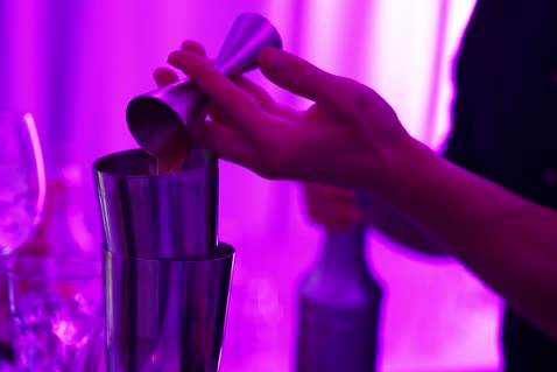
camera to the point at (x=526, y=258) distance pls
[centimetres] roughly 73.6 centimetres
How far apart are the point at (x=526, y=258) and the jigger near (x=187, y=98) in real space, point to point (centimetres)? roughly 26.0 centimetres
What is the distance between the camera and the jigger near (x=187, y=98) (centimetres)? roughly 65.2 centimetres
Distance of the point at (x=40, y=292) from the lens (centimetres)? roughly 70.5 centimetres
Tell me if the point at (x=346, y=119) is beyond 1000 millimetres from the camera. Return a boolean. false
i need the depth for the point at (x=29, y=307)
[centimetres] roughly 71.0 centimetres
